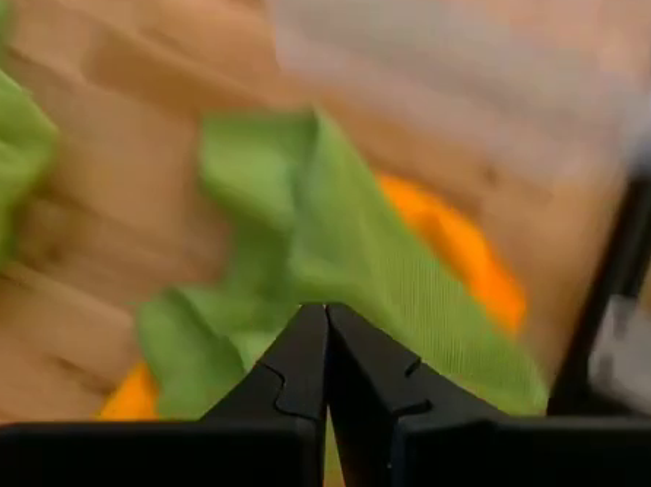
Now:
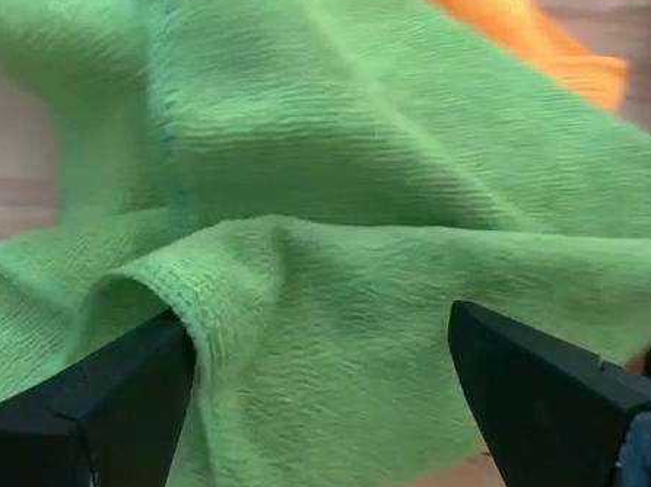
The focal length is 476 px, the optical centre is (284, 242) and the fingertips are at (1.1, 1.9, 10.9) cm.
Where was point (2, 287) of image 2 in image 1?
[184, 310]
